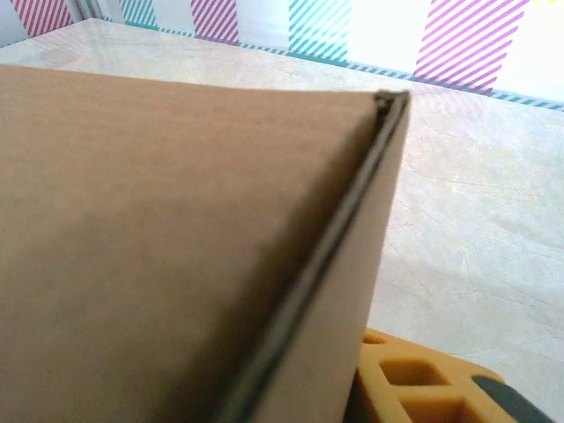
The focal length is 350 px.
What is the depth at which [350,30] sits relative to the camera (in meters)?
0.422

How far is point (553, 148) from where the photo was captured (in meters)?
0.288

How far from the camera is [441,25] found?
0.369m

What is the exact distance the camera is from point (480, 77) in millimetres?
379

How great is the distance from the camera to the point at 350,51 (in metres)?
0.438

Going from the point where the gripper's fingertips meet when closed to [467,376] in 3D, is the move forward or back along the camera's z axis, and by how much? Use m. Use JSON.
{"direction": "back", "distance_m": 0.031}

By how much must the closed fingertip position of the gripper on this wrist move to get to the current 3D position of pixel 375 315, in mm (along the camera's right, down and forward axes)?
(52, 21, 95)

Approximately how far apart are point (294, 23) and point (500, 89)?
0.861 feet

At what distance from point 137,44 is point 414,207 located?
18.34 inches

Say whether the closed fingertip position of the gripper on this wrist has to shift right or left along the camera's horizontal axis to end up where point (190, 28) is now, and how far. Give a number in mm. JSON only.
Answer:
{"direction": "left", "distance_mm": 141}

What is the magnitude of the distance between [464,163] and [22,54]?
594 millimetres

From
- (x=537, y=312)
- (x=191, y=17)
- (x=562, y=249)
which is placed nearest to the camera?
(x=537, y=312)

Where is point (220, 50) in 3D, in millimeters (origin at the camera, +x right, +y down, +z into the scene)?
(-78, -222, 473)

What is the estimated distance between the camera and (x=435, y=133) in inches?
12.24

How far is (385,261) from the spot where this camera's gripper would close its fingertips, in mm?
137

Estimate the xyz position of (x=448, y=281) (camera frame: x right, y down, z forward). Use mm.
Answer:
(100, 40, 201)

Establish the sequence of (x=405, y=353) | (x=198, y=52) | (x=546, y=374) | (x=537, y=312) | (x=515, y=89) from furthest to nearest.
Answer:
1. (x=198, y=52)
2. (x=515, y=89)
3. (x=537, y=312)
4. (x=546, y=374)
5. (x=405, y=353)

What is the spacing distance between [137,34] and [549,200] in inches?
22.53

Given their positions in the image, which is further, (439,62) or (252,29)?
(252,29)

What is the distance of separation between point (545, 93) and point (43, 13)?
0.760m

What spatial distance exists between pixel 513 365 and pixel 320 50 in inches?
16.32

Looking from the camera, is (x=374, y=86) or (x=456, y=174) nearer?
(x=456, y=174)

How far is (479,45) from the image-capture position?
1.185 ft

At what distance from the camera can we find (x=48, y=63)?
463 millimetres

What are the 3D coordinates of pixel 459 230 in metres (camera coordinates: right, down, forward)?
(0.121, 0.012, 0.229)

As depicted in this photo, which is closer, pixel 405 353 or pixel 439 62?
pixel 405 353

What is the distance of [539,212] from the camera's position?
0.237m
